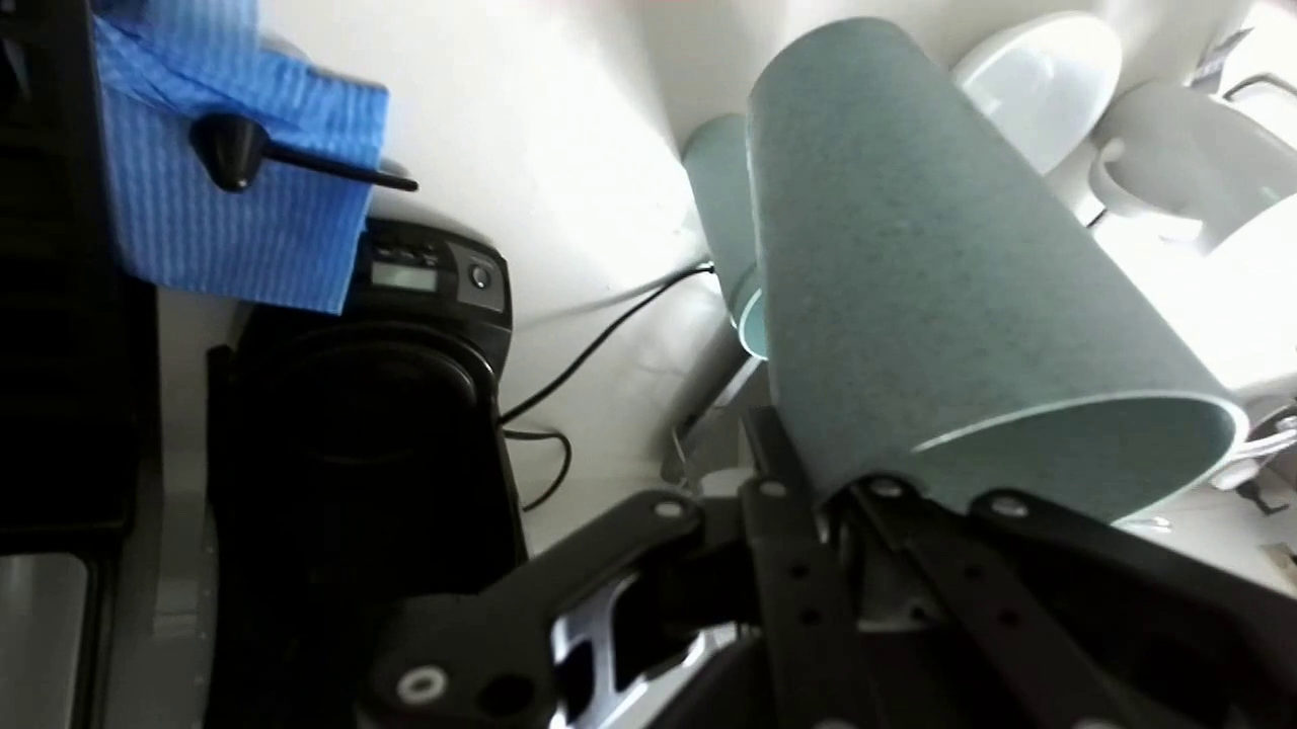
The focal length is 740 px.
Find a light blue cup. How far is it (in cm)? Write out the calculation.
Position in the image: (942, 253)
Endpoints: (791, 440), (1062, 205)
Size in the image = sqrt((1062 - 791)^2 + (440 - 205)^2) = 359 px
Real size: about 7.0 cm
Depth = focal length * real size / size in the image = 740 * 7.0 / 359 = 14.4 cm
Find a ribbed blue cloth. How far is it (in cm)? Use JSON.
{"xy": [253, 239], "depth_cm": 39.6}
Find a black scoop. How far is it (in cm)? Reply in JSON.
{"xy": [230, 153], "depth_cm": 35.1}
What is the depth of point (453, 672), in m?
0.086
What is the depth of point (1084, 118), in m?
0.512
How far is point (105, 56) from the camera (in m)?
0.311
